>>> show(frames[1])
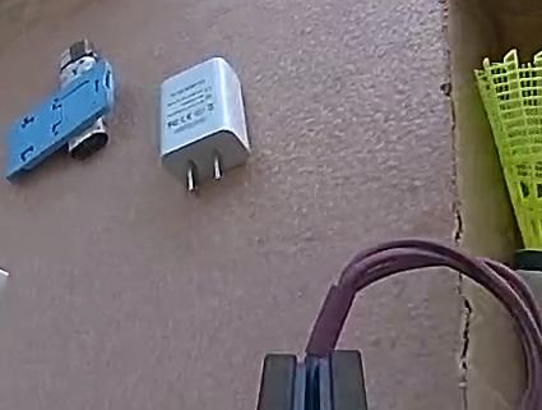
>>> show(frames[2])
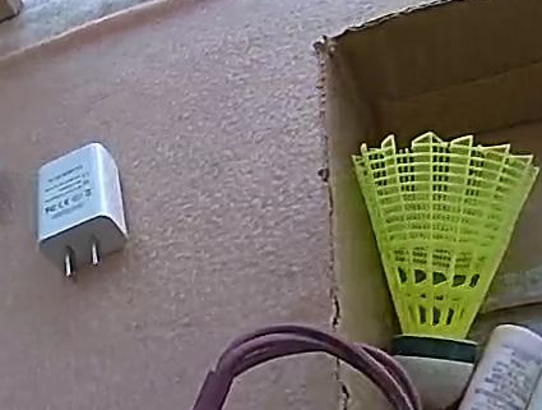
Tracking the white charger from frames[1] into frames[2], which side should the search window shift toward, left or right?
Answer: Left
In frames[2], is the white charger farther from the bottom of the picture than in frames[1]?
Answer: No
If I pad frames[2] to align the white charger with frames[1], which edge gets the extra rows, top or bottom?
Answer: Bottom
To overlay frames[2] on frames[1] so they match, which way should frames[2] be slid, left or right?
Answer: Right
